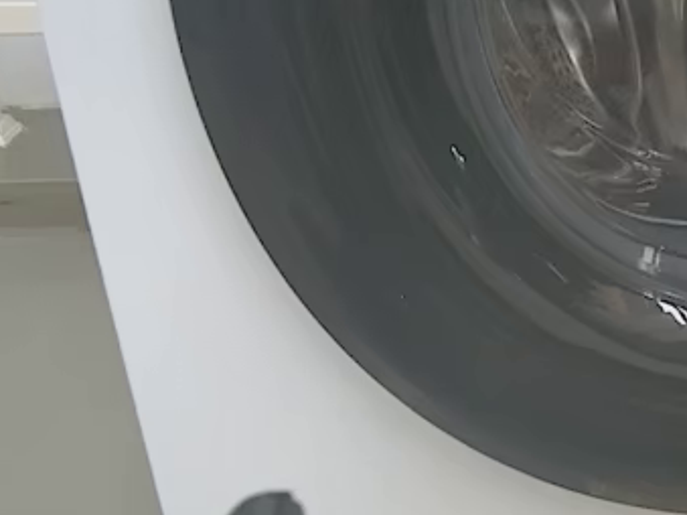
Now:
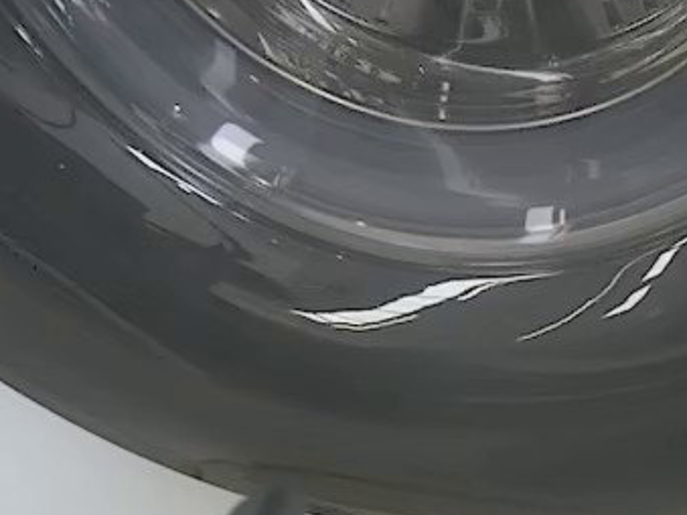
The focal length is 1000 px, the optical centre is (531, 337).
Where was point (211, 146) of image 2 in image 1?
[631, 271]
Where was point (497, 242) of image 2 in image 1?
out of view
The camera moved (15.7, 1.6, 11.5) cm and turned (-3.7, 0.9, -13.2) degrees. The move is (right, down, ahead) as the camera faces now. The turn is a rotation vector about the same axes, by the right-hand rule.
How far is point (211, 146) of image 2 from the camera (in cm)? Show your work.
In image 1: (631, 271)
Lens distortion: small
With the camera's turn undone = (631, 271) rotated by (3.7, -0.9, 13.2) degrees = (636, 229)
Shift in x = 636 - 211 = 425 px
Pixels from centre = 636 - 531 = 105 px
Depth = (focal length · move right - pixels from centre · move ahead) / shift = (1000 · 15.7 - 105 · 11.5) / 425 = (15700 - 1207.5) / 425 = 14492.5 / 425 = 34.1 cm
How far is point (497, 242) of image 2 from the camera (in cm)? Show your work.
In image 1: out of view, so can't triangulate
Depth ≈ 35.0 cm
